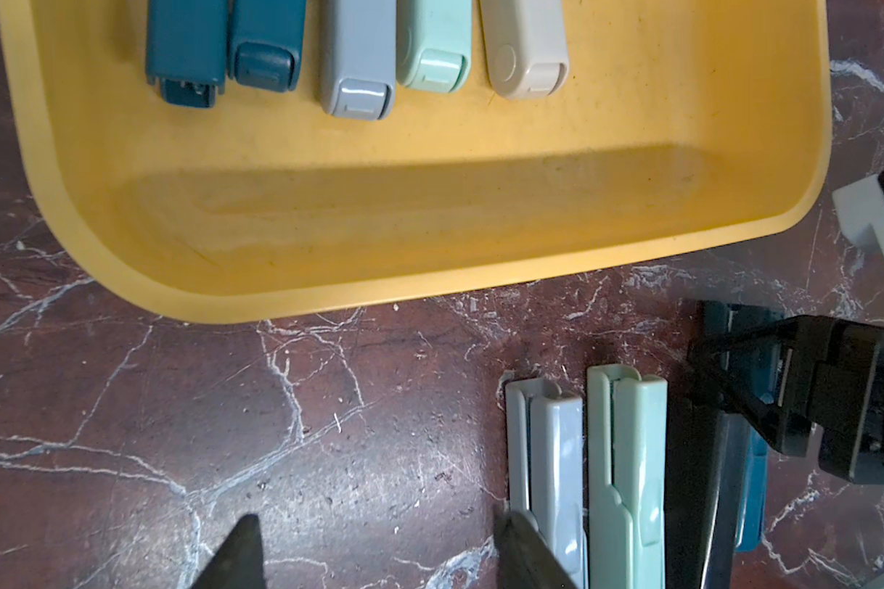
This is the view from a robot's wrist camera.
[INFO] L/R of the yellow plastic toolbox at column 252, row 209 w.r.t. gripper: Left.
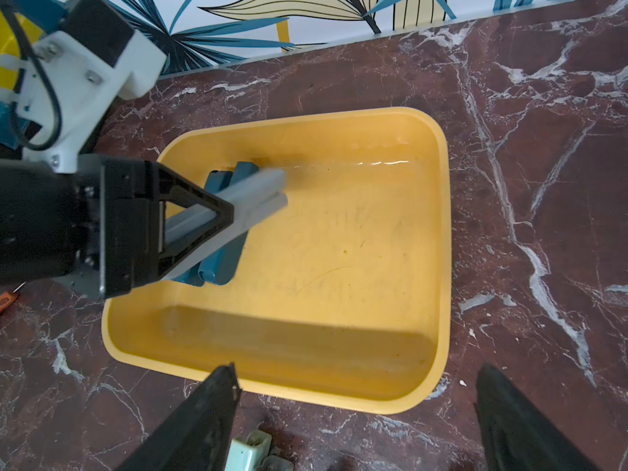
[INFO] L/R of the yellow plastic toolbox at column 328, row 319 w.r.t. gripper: Left.
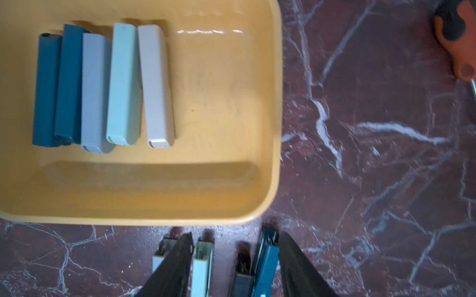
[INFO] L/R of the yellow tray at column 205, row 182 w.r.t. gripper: Left.
